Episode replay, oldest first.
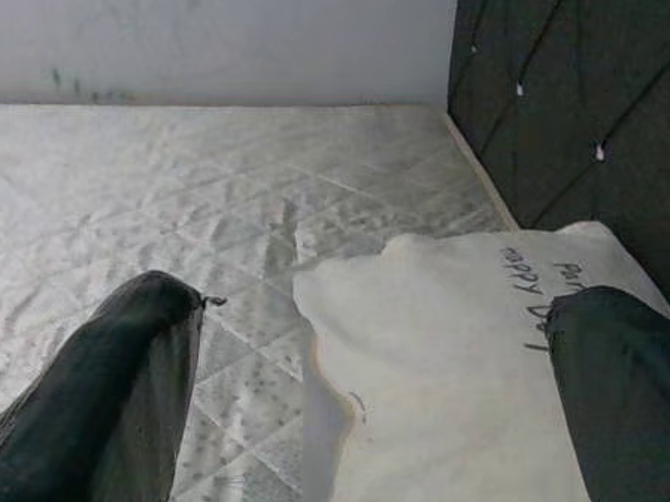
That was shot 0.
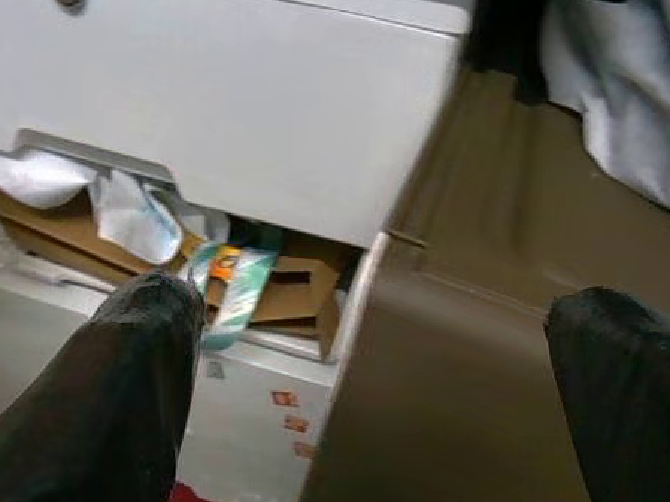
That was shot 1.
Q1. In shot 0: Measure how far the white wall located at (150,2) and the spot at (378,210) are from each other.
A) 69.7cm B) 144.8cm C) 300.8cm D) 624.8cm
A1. A)

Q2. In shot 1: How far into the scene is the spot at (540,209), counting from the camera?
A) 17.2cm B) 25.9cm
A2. B)

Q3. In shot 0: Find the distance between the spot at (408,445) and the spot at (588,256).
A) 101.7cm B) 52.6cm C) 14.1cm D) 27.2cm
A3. D)

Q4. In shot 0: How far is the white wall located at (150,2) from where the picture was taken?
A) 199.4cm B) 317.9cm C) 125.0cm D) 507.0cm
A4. C)

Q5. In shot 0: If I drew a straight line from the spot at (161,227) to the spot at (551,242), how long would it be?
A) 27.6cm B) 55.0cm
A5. B)

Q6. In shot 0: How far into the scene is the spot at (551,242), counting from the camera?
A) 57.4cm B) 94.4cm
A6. A)

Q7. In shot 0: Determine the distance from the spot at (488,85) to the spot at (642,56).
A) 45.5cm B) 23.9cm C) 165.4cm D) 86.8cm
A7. A)

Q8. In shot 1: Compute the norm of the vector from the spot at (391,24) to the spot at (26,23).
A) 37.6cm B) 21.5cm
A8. B)

